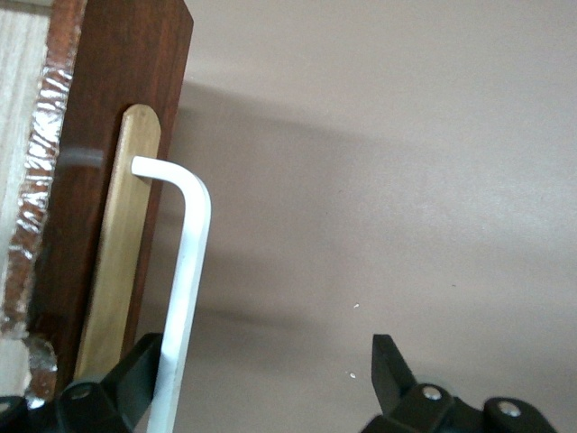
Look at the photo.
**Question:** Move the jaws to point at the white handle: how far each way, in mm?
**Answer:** left 46 and up 85

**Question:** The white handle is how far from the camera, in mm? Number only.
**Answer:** 137

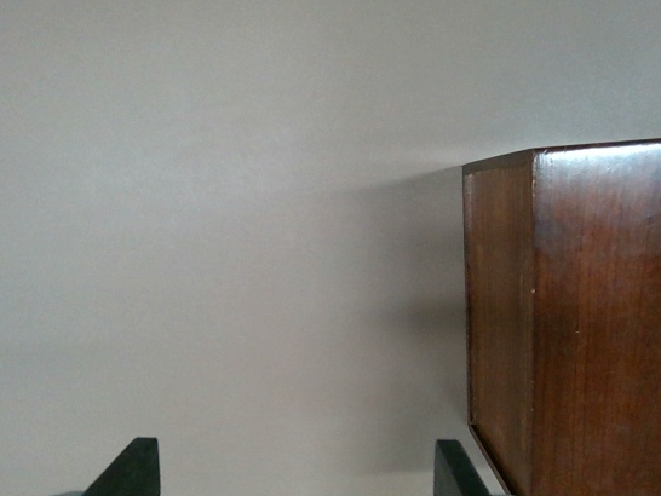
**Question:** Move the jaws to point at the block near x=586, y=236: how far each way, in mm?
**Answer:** right 220 and up 84

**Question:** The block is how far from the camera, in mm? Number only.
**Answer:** 376

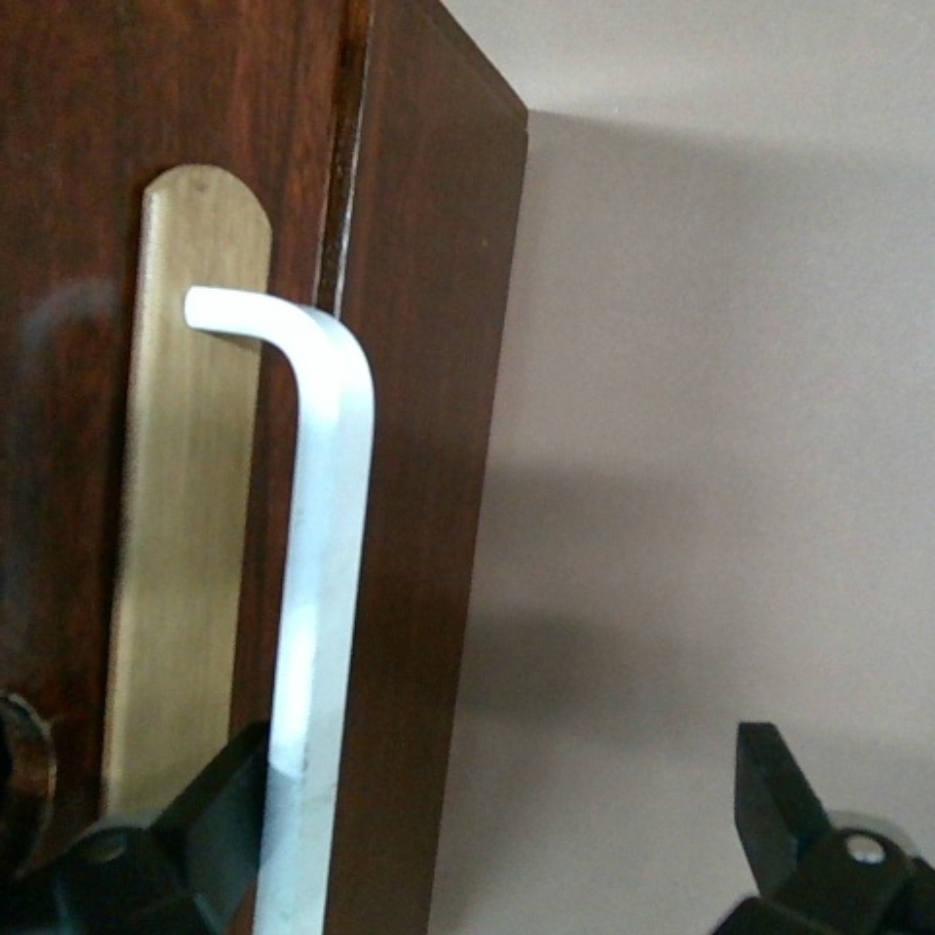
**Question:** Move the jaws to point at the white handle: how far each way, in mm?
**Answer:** left 29 and up 86

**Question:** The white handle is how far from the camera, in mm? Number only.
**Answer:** 125

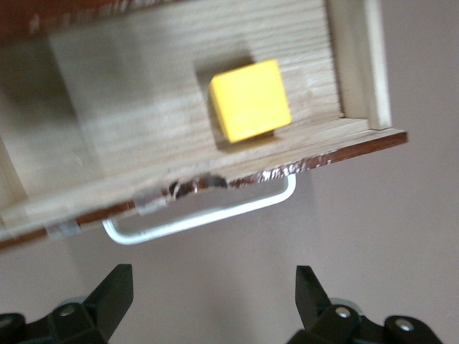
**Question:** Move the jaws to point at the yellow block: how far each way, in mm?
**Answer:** right 22 and up 117

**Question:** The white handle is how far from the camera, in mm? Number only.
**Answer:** 261

